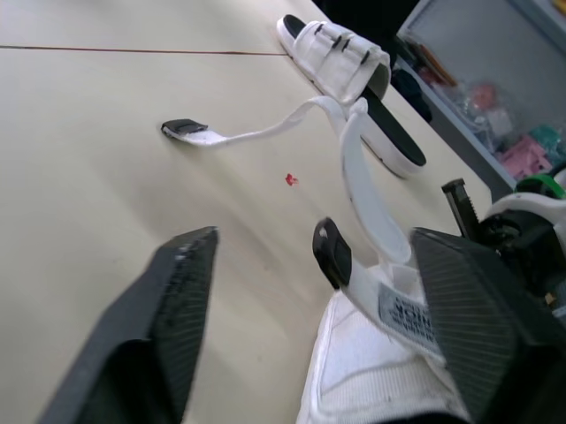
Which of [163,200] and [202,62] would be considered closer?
[163,200]

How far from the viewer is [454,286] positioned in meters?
0.08

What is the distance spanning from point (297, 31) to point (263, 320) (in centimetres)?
38.5

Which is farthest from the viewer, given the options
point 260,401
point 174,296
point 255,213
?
point 255,213

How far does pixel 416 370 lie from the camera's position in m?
0.12

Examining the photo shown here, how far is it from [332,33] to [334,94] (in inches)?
2.77

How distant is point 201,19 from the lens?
0.33 metres

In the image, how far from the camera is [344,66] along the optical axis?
408mm

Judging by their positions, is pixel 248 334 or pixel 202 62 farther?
pixel 202 62

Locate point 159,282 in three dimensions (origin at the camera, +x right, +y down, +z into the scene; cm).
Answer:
(-2.5, 1.4, 7.0)

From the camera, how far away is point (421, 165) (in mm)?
421

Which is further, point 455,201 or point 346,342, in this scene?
point 455,201

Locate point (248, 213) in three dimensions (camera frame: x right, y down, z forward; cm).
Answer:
(-2.2, 0.0, 21.4)

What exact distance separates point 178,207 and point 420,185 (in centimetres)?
35.4

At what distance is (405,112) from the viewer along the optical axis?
0.62 m

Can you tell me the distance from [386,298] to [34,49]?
0.672 ft

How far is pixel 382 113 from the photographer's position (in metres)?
0.44

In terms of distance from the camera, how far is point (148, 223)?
0.16m

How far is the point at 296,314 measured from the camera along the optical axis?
190 millimetres

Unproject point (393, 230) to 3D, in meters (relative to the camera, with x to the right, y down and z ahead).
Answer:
(0.053, 0.008, 0.166)

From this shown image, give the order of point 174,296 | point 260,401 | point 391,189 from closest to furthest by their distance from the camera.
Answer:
point 174,296
point 260,401
point 391,189

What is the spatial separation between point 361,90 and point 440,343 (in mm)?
373

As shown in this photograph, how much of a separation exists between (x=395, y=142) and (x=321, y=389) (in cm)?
32.4
